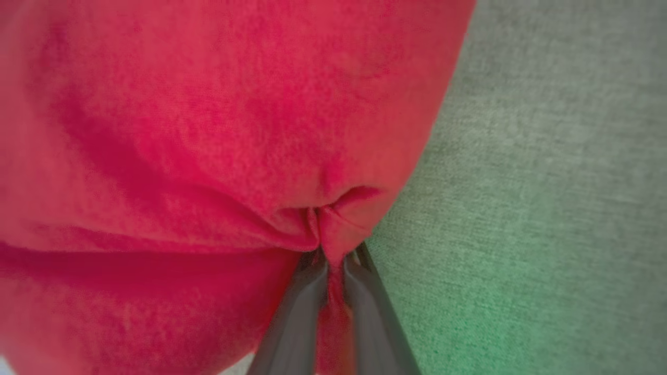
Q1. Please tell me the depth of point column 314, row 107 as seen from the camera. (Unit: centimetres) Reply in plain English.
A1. Along the camera's viewing axis, point column 314, row 107 is 7.8 centimetres out.

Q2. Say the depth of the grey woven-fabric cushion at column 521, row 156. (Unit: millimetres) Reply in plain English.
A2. The grey woven-fabric cushion at column 521, row 156 has a depth from the camera of 75 millimetres.

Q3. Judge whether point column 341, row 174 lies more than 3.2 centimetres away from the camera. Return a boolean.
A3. True

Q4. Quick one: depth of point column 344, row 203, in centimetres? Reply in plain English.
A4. Relative to the camera, point column 344, row 203 sits at a depth of 7.9 centimetres.

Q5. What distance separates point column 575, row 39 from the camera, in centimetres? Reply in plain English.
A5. The camera sees point column 575, row 39 at a depth of 6.9 centimetres.

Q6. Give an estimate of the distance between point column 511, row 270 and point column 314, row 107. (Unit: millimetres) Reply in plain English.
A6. Straight-line distance, point column 511, row 270 to point column 314, row 107: 79 millimetres.

